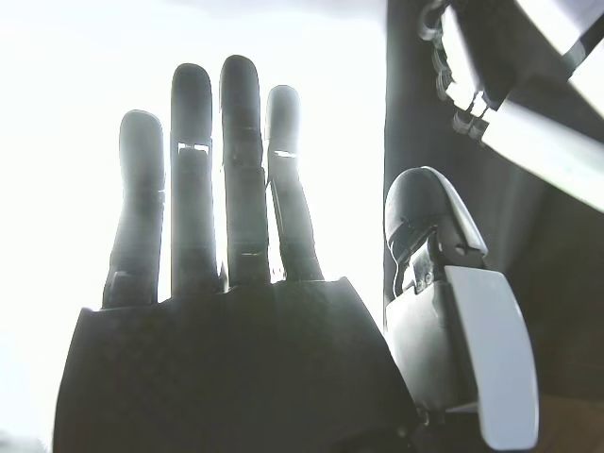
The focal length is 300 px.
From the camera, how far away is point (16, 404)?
0.338m

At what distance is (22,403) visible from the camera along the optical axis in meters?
0.339

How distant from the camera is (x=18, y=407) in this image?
339 mm
